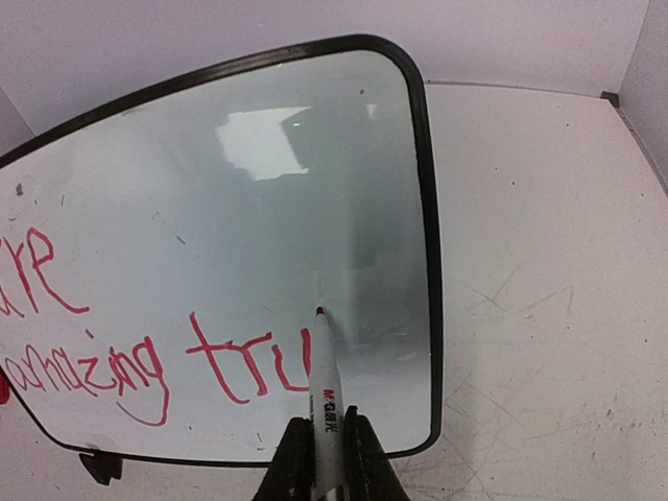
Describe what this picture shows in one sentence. A black gripper holds a white marker against a black-framed whiteboard that has red handwriting on it, including the word "amazing".
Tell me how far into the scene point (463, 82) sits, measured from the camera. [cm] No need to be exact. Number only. 45
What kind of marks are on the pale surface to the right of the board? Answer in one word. Scratches
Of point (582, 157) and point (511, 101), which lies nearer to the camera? point (582, 157)
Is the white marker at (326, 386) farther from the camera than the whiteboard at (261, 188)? No
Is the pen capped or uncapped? Uncapped, with its tip exposed
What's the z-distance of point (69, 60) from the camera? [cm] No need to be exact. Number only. 46
